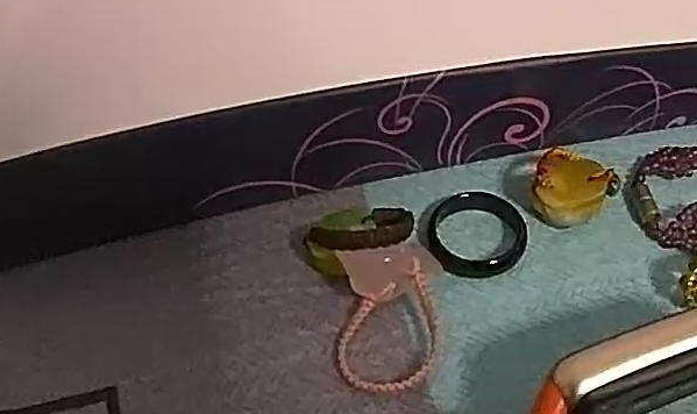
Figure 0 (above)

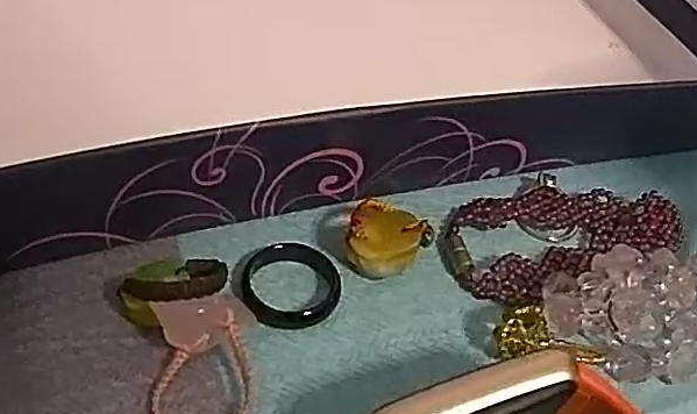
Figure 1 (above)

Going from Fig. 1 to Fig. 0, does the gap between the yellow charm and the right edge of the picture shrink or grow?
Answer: shrink
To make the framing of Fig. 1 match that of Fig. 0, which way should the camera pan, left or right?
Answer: left
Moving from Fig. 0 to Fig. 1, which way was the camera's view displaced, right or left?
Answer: right
